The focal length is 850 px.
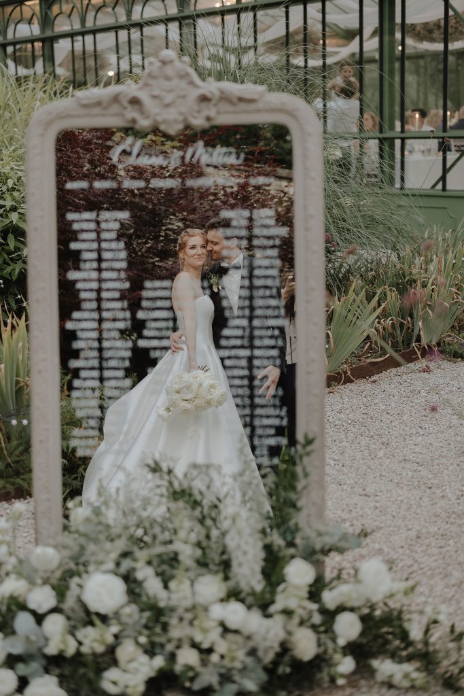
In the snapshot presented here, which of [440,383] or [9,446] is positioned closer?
[9,446]

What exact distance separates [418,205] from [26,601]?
7446mm

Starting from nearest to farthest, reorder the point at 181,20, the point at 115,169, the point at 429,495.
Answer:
the point at 115,169 < the point at 429,495 < the point at 181,20

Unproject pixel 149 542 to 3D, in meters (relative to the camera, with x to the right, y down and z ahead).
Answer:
(-0.23, 0.55, 2.39)

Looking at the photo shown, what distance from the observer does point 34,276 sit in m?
2.53

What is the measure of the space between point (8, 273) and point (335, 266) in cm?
239

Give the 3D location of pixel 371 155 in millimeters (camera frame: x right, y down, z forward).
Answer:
(1204, -1665, 7348)

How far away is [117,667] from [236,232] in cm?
131

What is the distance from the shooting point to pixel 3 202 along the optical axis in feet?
18.4

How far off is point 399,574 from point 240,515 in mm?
908

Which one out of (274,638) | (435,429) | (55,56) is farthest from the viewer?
(55,56)

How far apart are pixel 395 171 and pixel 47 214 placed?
6.83 meters

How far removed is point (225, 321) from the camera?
2713 mm

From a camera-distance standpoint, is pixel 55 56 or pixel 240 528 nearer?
pixel 240 528

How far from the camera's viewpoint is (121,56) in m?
11.5

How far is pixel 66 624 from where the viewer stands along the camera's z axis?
214 centimetres

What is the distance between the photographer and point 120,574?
7.40 ft

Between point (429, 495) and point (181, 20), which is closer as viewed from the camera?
point (429, 495)

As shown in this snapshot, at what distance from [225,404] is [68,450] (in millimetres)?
597

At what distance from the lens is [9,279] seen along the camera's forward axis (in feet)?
19.0

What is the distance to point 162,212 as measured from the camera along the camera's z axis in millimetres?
2684

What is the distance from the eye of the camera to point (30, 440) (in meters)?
3.99

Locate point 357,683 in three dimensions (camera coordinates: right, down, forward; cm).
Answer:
(33, 90, 228)
